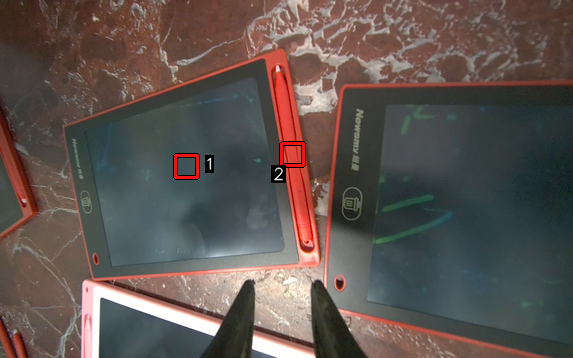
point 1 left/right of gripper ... Left.
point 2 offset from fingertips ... Right: 0.6 cm, up: 3.6 cm, forward: 7.2 cm.
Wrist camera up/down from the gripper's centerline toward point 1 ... Up.
